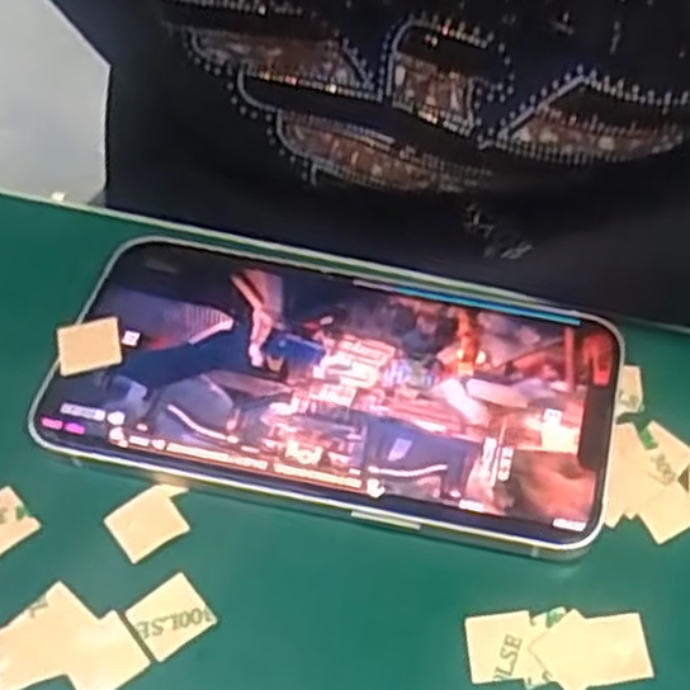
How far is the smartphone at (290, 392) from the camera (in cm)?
25.3
